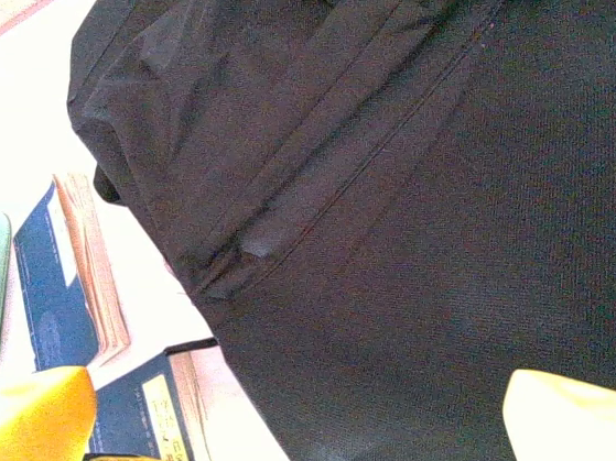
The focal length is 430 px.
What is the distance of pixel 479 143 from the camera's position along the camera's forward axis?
0.650ft

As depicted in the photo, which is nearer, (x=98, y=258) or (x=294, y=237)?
(x=294, y=237)

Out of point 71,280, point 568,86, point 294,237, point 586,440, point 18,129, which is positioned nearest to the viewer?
point 586,440

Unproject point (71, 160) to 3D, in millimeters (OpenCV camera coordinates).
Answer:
(-249, -74, 444)

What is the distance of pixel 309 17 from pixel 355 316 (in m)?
0.160

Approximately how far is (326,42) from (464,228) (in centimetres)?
11.4

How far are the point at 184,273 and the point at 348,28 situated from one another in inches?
6.50

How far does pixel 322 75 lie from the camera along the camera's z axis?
8.68 inches

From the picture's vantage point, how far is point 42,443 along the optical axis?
75mm

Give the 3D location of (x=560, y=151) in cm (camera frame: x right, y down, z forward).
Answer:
(10.3, -3.2, 18.0)

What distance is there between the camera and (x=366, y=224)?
0.730ft

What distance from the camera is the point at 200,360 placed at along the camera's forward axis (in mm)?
317

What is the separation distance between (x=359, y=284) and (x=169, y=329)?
0.619 ft

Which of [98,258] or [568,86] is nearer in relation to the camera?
[568,86]

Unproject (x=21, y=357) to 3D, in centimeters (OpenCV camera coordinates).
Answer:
(-30.0, 13.3, 43.8)

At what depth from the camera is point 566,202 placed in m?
0.176

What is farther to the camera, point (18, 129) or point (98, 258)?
point (18, 129)

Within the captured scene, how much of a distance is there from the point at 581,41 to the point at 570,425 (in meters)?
0.168

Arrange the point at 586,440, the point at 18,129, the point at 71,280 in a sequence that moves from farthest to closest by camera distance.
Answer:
the point at 18,129
the point at 71,280
the point at 586,440

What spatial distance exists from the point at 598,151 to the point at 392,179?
0.085m

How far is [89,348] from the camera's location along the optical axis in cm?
35.2

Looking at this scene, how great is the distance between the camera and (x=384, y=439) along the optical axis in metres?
0.196

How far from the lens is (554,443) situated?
7.8 centimetres
